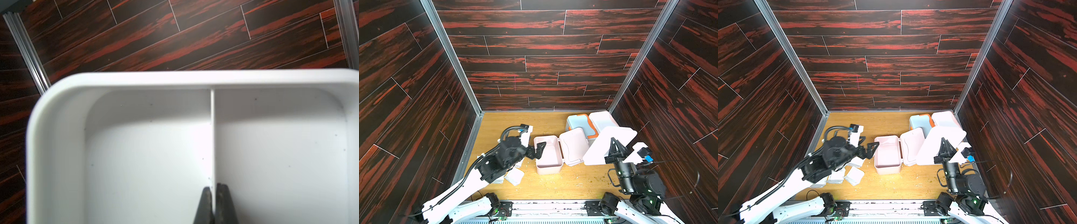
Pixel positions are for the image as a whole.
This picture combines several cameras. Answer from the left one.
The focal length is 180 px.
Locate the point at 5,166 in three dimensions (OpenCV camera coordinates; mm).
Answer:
(-615, 175, 792)

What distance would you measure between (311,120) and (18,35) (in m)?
1.099

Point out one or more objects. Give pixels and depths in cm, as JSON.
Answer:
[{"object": "tray", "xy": [200, 79], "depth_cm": 7.8}]

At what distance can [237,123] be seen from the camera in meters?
0.101

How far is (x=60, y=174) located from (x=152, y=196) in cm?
4.6

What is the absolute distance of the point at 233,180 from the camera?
10.5 cm

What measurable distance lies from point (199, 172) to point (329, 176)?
0.245 ft

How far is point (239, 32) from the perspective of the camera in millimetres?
570

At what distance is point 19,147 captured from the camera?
0.835 meters

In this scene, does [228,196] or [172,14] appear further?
[172,14]

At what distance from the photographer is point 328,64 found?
0.512 m

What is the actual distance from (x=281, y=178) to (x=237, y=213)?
0.032 m

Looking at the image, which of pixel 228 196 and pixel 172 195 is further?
pixel 172 195

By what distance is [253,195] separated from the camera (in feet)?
0.344

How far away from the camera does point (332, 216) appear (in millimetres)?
97

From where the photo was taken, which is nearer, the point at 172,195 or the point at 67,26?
the point at 172,195

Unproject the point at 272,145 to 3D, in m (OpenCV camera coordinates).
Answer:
(0.054, 0.018, 0.099)

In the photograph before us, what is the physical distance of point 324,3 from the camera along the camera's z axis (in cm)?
46.6
